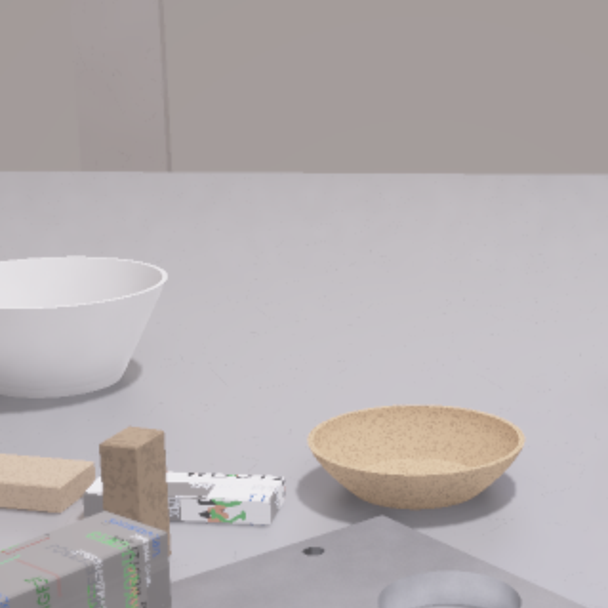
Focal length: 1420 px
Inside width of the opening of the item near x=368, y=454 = 0.092 m
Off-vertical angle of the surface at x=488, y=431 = 34 degrees
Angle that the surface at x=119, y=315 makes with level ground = 64 degrees
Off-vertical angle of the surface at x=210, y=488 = 89 degrees
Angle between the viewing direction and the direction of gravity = 77 degrees
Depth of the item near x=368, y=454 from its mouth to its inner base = 0.021 m
